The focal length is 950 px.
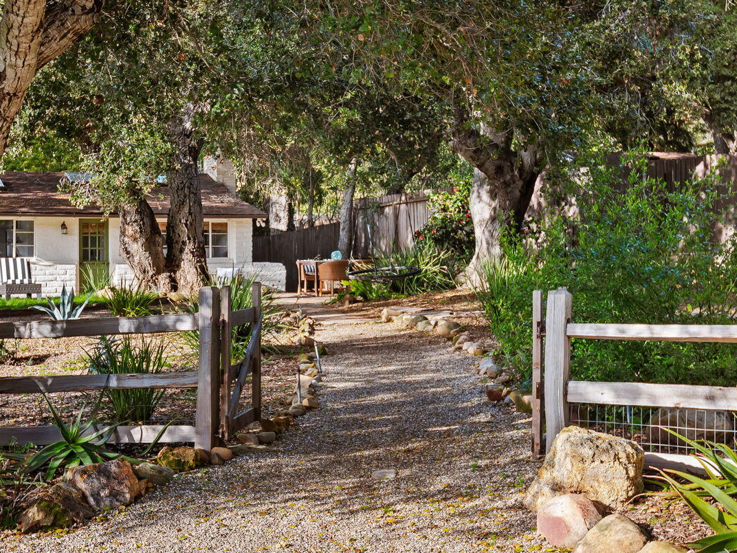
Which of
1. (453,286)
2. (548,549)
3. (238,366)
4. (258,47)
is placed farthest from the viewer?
(453,286)

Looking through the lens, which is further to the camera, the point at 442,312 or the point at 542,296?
the point at 442,312

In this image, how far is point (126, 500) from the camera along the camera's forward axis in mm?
5366

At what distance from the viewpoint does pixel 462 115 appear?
43.8 feet

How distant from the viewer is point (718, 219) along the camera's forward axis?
672 cm

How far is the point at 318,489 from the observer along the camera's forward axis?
573cm

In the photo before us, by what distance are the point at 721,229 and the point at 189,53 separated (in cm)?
917

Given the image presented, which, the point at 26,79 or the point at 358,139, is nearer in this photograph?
the point at 26,79

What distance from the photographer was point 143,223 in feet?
55.6

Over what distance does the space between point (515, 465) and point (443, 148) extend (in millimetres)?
14414

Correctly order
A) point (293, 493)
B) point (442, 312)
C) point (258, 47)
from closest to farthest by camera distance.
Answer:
point (293, 493) < point (258, 47) < point (442, 312)

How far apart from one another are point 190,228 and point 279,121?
26.9ft

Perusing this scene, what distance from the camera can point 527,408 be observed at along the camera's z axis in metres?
7.43

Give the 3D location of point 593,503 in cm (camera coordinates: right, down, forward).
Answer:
(111, 112, 476)

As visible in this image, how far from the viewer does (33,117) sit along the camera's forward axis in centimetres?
929

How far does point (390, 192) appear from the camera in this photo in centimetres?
2763

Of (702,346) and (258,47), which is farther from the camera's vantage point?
(258,47)

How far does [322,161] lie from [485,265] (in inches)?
387

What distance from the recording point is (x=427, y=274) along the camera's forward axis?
17.8 meters

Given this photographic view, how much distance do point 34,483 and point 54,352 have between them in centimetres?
621

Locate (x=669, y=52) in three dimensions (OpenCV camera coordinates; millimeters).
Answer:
(3655, -2726, 11679)

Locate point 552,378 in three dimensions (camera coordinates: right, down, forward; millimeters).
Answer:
(1054, 586, 5520)

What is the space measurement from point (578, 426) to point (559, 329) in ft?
1.80
